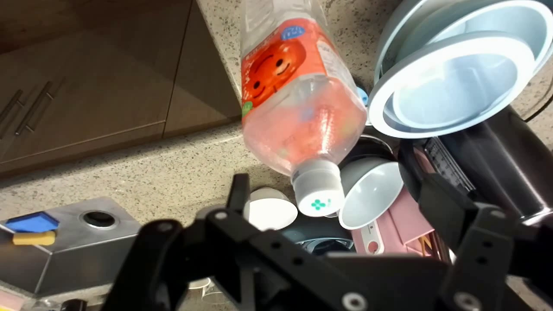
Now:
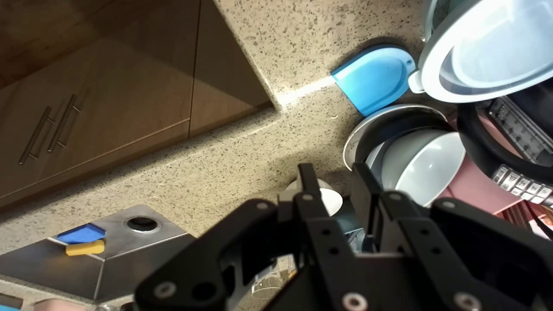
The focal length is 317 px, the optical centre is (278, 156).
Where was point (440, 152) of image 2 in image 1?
[383, 178]
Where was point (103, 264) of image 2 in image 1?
[50, 258]
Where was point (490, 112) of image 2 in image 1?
[425, 149]
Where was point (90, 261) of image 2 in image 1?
[36, 252]
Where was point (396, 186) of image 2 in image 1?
[343, 203]
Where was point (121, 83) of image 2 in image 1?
[100, 78]
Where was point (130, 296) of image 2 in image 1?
[75, 292]
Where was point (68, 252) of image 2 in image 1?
[15, 240]
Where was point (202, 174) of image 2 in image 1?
[170, 174]
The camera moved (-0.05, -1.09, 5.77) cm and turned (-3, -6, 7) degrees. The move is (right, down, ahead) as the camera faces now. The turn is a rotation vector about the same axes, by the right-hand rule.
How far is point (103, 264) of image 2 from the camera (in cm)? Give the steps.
In image 1: (50, 258)
Lens distortion: small
With the camera's turn undone = (50, 258) rotated by (3, 6, -7) degrees = (112, 257)
Parallax in x = 112 - 103 = 9 px, too small to triangulate
Estimated depth ≈ 112.2 cm
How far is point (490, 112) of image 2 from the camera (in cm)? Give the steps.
In image 1: (425, 149)
Lens distortion: small
With the camera's turn undone = (425, 149) rotated by (3, 6, -7) degrees = (465, 110)
Parallax in x = 465 - 490 = -25 px
Pixels from centre = 465 - 278 = 187 px
Depth = (focal length × move right - pixels from centre × move ahead) / parallax = (317 × (-0.05) - 187 × 5.77) / (-25) = (-15.85 - 1078.99) / (-25) = -1094.84 / (-25) = 43.8 cm
